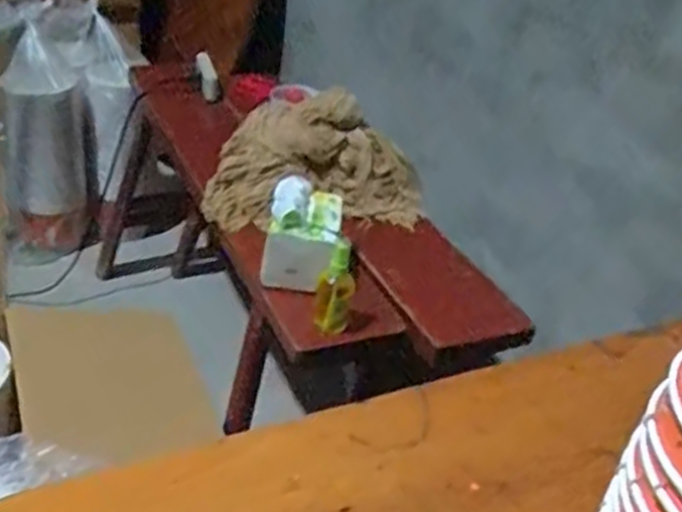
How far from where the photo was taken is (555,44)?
1.173 meters

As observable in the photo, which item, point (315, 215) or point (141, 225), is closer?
point (315, 215)

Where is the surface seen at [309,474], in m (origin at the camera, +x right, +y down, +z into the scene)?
(-0.020, 0.140, 0.479)

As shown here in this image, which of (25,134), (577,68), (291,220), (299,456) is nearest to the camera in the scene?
(299,456)

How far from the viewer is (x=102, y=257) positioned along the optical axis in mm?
1757

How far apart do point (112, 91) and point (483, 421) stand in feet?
4.391

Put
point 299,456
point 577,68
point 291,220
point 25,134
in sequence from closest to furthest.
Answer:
1. point 299,456
2. point 291,220
3. point 577,68
4. point 25,134

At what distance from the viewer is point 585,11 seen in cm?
111.7

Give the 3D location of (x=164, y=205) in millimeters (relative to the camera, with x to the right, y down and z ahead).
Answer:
(-418, -121, 1765)

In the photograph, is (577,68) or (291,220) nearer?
(291,220)

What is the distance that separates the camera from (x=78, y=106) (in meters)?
1.684

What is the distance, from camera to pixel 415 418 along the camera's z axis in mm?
533

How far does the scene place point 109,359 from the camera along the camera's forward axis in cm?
105.1

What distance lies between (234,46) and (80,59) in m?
0.391

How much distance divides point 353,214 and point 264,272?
26.2 centimetres

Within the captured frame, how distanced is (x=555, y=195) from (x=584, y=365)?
633 mm

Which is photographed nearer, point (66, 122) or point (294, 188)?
point (294, 188)

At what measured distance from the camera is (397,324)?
0.972 metres

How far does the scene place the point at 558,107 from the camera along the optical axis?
118.8 centimetres

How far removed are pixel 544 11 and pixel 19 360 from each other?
0.933 m

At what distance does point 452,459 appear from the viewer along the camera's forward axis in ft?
1.666

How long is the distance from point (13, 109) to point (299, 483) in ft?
4.604

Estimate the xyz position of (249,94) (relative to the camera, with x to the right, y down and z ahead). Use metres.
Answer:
(-0.205, -0.362, 1.674)
